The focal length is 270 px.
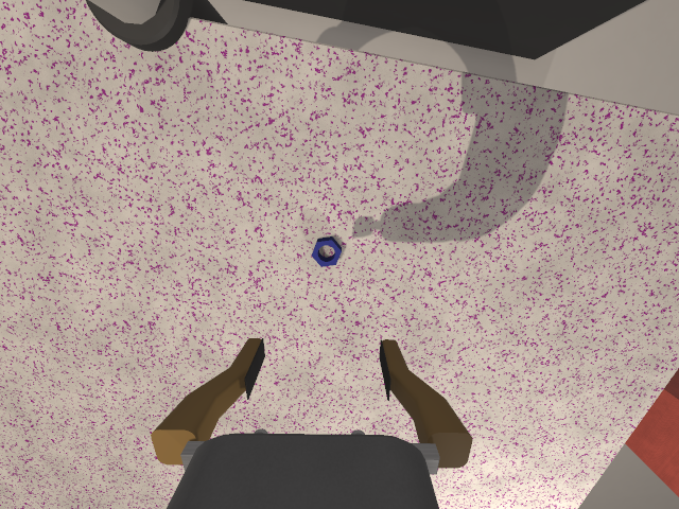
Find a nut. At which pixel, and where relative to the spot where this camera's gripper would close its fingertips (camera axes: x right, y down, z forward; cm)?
(325, 259), offset (-0.8, -5.0, 17.6)

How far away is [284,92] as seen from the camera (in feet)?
0.94

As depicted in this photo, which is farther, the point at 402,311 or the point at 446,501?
the point at 446,501

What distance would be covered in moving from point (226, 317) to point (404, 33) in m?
0.97

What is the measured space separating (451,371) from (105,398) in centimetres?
53.8

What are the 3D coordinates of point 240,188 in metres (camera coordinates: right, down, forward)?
(-0.117, -0.078, 0.318)

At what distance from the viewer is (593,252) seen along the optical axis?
13.36 inches

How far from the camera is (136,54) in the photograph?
27.6 cm

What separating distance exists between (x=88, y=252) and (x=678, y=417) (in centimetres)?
177.7

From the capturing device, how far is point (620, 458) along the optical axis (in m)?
1.42

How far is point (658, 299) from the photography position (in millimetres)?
359

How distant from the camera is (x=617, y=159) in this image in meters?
0.30

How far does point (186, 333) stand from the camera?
0.39m

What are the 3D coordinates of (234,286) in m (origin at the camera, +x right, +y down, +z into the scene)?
(-0.139, 0.043, 0.360)

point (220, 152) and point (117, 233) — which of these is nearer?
point (220, 152)

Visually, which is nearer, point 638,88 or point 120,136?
point 120,136

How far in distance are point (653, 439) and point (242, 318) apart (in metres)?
1.62

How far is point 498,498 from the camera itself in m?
0.49
